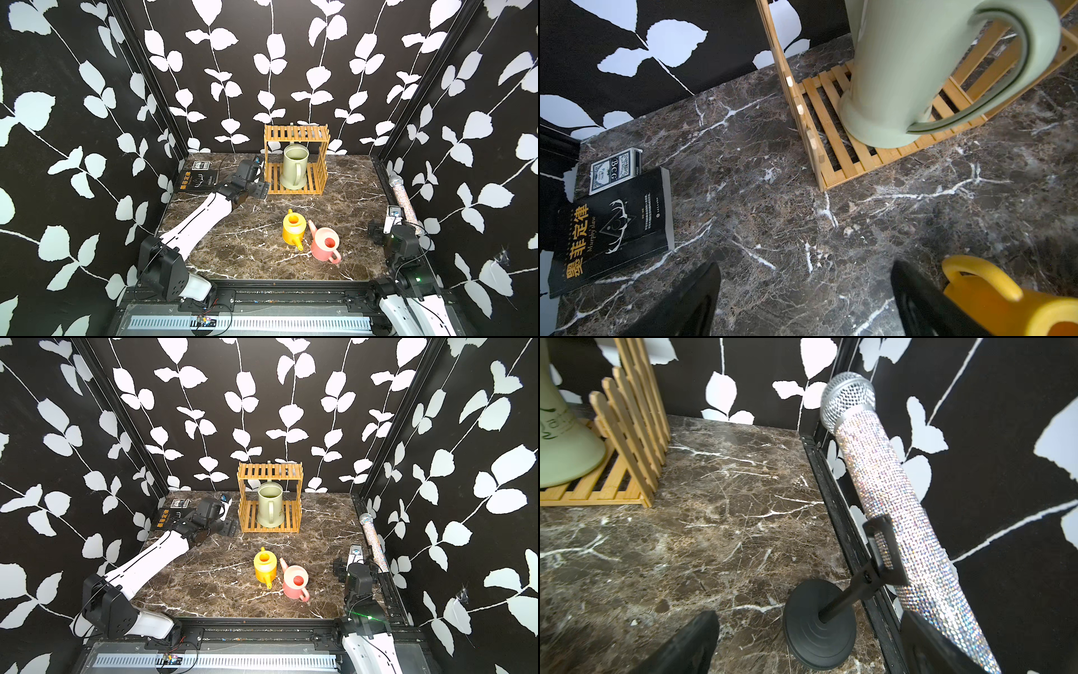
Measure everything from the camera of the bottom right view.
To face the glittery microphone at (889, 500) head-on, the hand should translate 58 mm right and 33 mm up.
